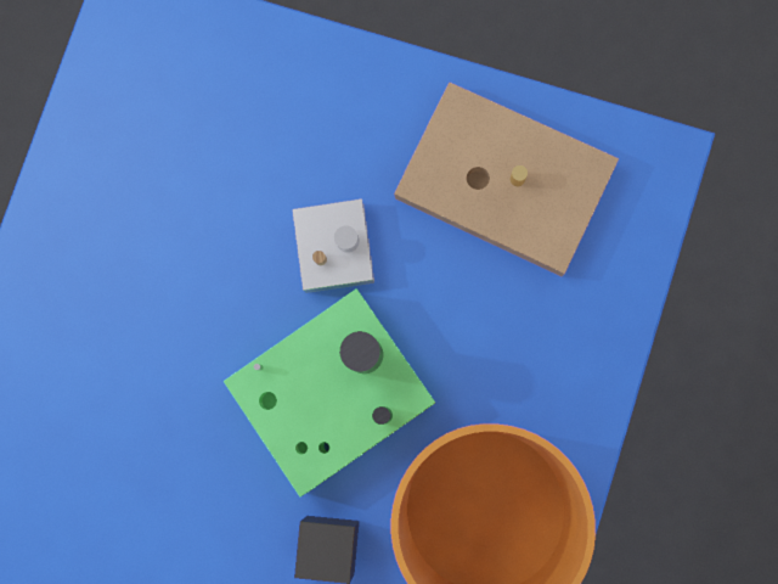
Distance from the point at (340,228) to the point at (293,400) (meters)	0.139 metres
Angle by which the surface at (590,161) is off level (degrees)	0 degrees
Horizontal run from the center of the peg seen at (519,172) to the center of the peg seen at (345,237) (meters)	0.144 metres
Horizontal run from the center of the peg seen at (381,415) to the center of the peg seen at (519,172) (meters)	0.214 metres
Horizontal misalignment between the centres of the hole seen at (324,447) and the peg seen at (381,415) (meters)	0.052 metres
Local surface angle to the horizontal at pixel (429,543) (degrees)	0 degrees
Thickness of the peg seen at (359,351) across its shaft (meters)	0.030 metres
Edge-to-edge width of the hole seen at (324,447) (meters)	0.009 metres
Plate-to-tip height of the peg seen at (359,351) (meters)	0.043 metres
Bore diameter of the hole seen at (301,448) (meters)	0.010 metres
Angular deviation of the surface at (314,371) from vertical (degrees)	90 degrees
